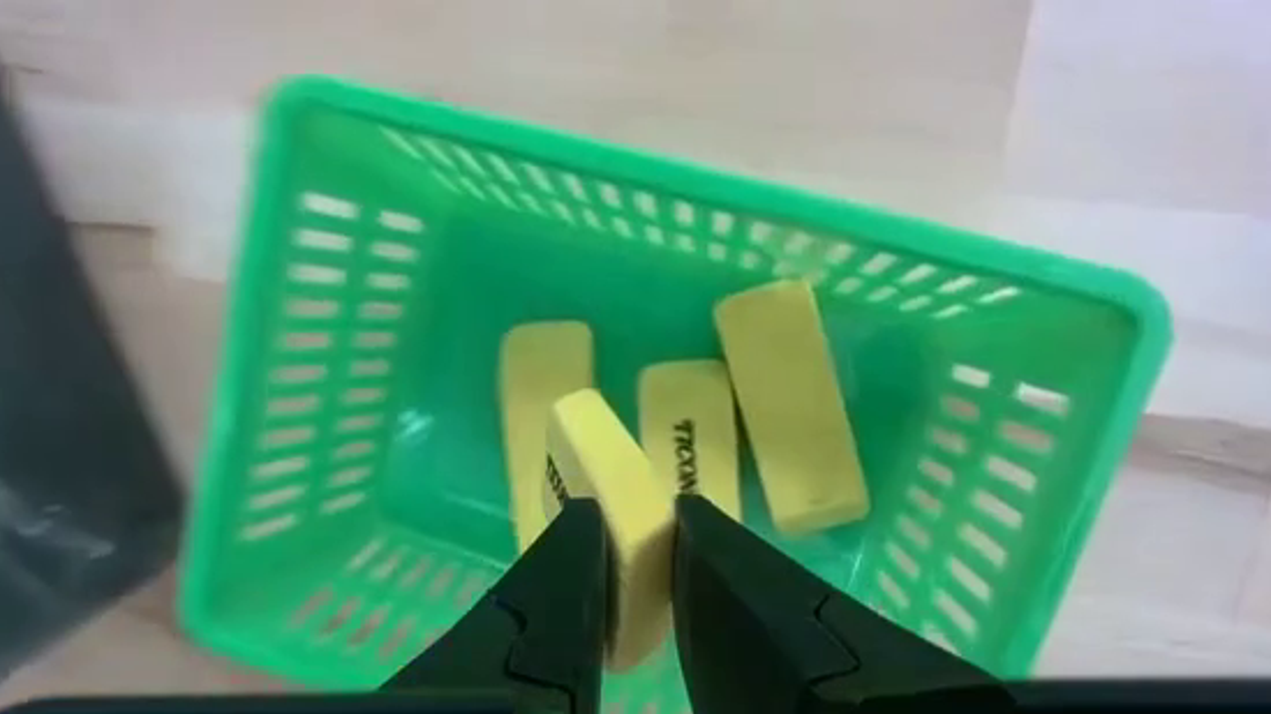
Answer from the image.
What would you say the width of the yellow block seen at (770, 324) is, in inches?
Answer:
0.9 in
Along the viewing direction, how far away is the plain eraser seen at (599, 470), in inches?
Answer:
4.5 in
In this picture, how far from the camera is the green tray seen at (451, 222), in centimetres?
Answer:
19.1 cm
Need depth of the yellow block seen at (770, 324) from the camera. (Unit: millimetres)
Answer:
173 mm
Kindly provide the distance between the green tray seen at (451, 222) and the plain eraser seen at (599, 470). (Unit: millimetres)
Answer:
101 mm
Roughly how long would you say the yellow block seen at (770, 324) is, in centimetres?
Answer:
5.8 cm
